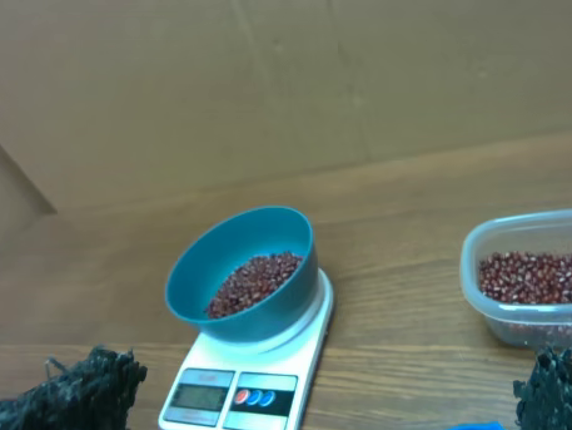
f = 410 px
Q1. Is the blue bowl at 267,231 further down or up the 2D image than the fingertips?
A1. up

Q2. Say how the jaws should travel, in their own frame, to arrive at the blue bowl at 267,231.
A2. left 0.085 metres / down 0.144 metres / forward 0.377 metres

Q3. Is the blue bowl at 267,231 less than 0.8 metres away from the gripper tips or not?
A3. yes

